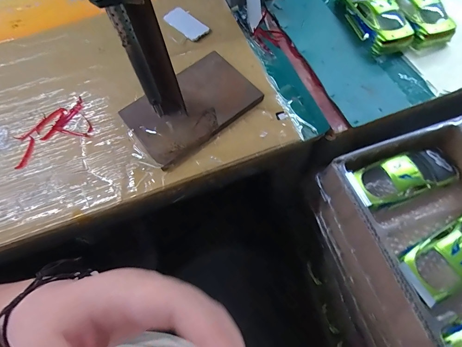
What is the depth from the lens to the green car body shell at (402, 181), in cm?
31.2
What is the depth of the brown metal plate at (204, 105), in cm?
34.0
